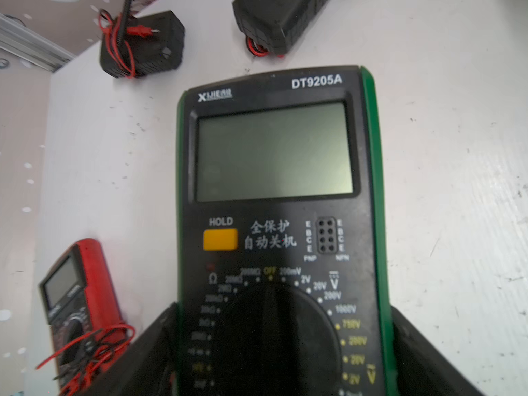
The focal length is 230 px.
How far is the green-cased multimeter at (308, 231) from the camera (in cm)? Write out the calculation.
Physical span ≈ 7.5 cm
Endpoints: (178, 231), (381, 231)
Span in the image = 381 - 178 = 203 px
Depth = focal length × physical span / span in the image = 230 × 7.5 / 203 = 8.5 cm
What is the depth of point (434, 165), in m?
0.18
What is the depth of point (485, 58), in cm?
17.5
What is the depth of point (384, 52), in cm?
20.4
